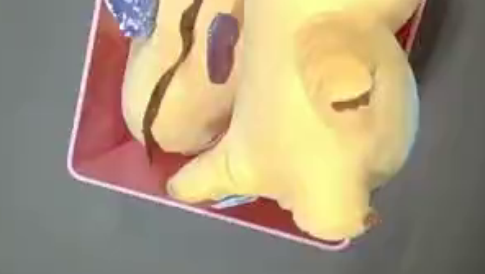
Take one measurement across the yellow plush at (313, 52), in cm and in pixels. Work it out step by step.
Real span ≈ 12.3 cm
Edges: (245, 26), (415, 91)
Span in the image = √((415 − 245)² + (91 − 26)²) = 182 px
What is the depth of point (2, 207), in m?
0.64
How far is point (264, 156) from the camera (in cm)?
42.0
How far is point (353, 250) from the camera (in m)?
0.64
